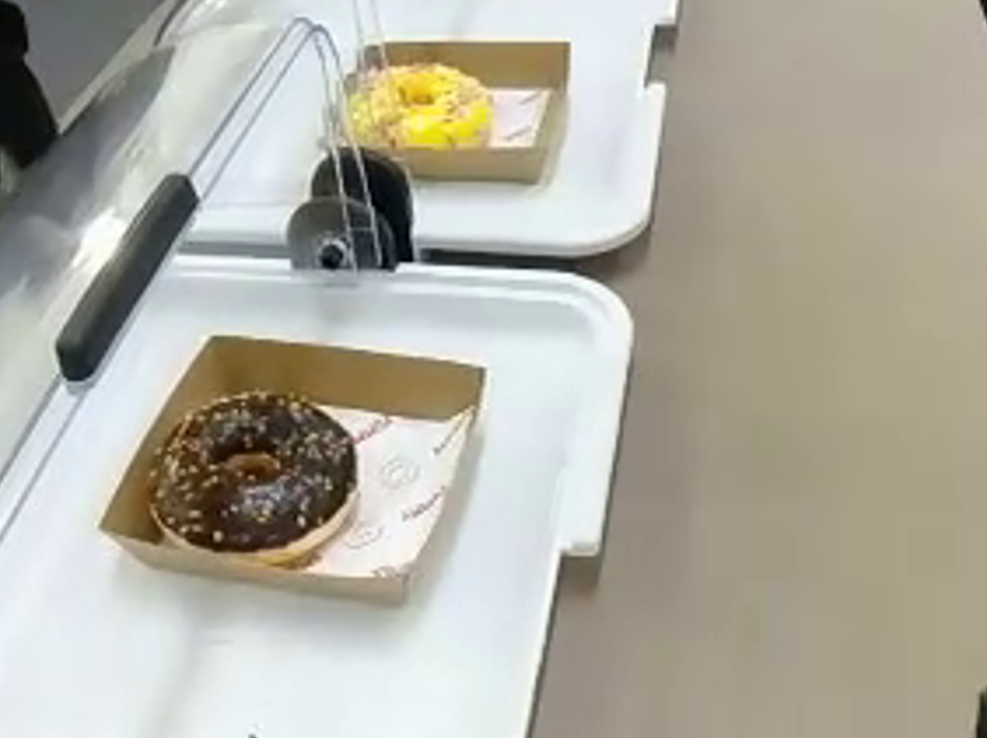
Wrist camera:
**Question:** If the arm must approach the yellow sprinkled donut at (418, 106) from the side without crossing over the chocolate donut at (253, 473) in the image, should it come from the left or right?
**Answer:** Right.

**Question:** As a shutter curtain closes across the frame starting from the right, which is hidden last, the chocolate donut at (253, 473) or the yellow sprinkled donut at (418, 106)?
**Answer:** The chocolate donut.

